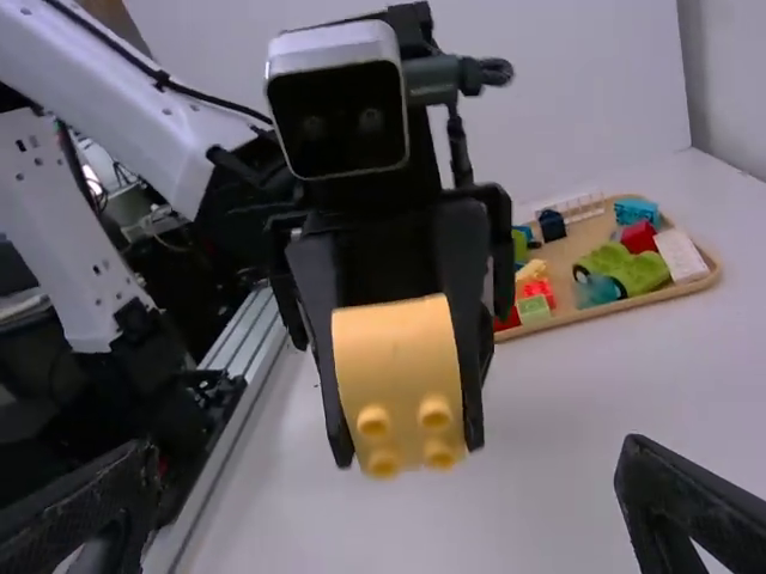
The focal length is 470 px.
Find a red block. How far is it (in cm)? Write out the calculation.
Location: (637, 238)
Edge pixels: (622, 241), (653, 235)
Size in pixels = √((653 − 622)² + (241 − 235)²) = 32 px
Actual size ≈ 3.6 cm
Distance = focal length × actual size ÷ size in pixels = 470 × 3.6 ÷ 32 = 52.9 cm
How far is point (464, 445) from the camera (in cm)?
12.8
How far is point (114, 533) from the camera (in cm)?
8.3
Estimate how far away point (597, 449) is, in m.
0.363
